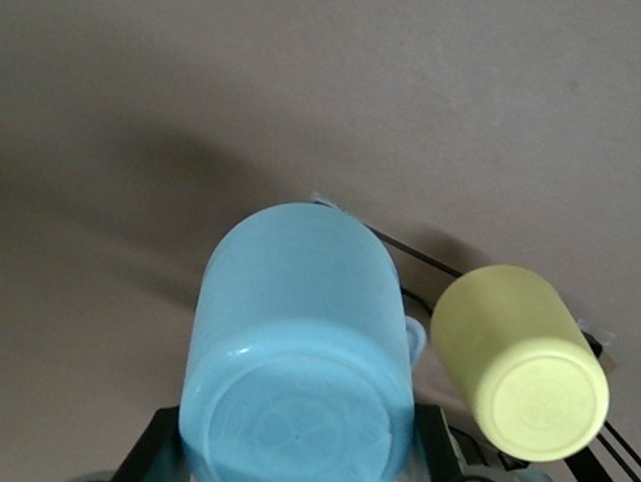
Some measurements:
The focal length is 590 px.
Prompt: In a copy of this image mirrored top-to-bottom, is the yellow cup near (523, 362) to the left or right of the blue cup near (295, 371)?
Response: right

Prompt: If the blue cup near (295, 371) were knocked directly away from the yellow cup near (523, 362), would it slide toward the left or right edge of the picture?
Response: left

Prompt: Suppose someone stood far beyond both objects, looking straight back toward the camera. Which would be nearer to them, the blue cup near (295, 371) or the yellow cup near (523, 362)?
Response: the yellow cup

